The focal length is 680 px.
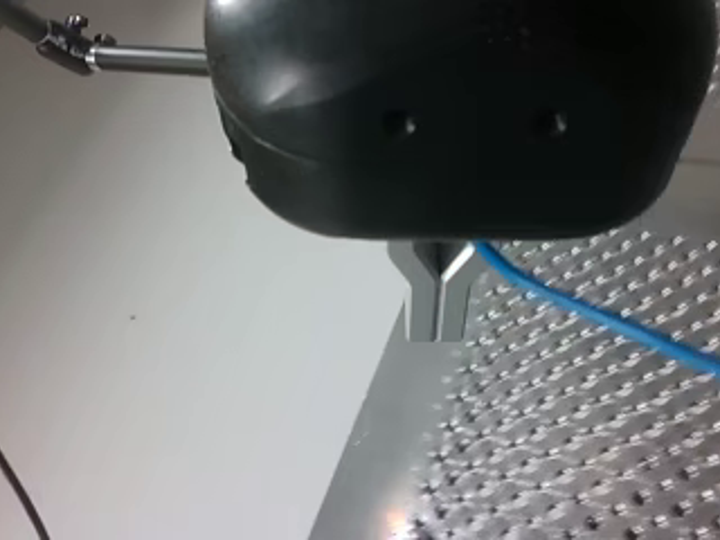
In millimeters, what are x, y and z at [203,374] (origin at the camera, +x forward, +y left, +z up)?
(500, 114, -76)

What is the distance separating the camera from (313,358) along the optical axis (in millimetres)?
481

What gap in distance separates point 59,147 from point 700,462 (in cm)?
67.9

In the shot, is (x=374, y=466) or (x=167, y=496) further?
(x=167, y=496)

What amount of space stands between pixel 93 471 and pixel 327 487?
7.20 inches

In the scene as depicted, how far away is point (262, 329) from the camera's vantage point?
20.14 inches

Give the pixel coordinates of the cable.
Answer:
(664,343)

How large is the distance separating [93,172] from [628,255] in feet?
1.712

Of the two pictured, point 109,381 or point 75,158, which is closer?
point 109,381

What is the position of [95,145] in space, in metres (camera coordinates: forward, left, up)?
(0.730, 0.275, 0.130)

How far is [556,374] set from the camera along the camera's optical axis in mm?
410

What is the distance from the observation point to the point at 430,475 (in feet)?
1.308

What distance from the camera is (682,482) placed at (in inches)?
13.95

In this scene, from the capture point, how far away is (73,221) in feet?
2.191

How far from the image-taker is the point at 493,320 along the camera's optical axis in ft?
1.454

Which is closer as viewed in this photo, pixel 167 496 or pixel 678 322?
pixel 678 322

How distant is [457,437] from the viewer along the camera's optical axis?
1.334 ft

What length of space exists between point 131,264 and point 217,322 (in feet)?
0.402
